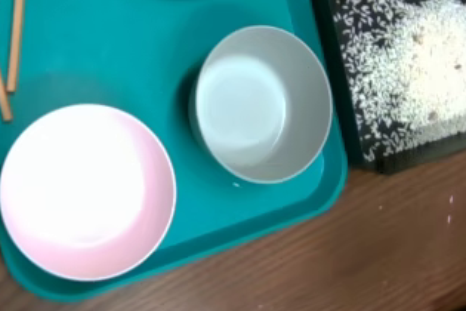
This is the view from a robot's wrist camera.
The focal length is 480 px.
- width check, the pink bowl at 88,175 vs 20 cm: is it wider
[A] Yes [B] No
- [B] No
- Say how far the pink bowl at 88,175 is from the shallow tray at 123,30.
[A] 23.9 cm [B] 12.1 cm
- [B] 12.1 cm
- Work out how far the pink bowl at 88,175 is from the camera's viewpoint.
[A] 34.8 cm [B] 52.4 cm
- [A] 34.8 cm
